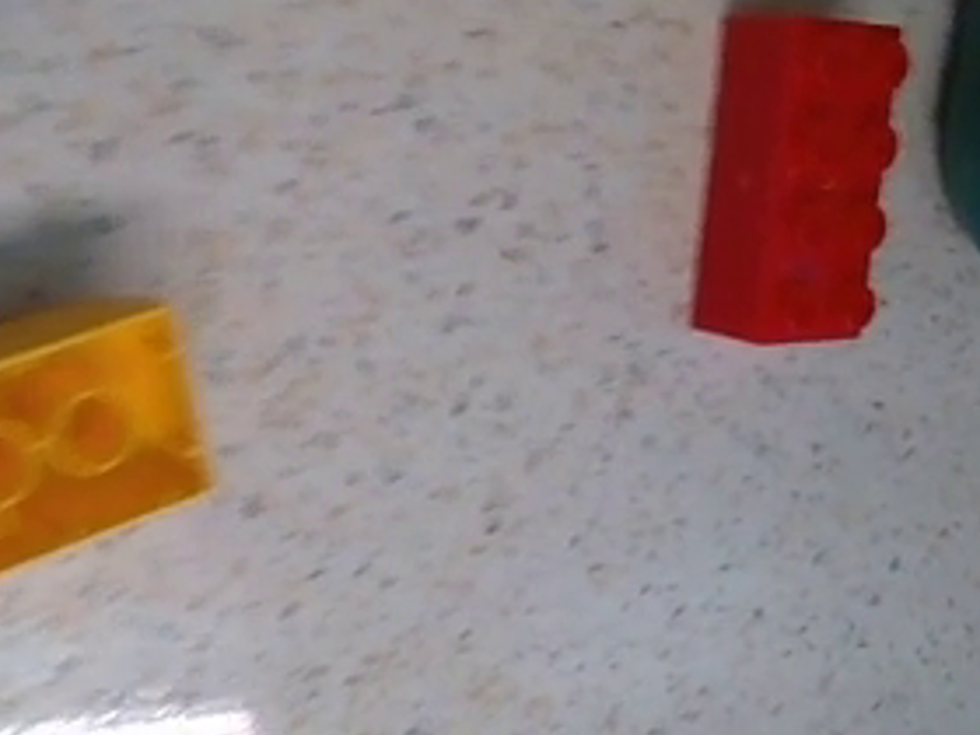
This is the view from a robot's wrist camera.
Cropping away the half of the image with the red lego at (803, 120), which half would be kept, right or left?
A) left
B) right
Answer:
A
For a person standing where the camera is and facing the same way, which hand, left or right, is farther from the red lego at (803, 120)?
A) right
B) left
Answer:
B
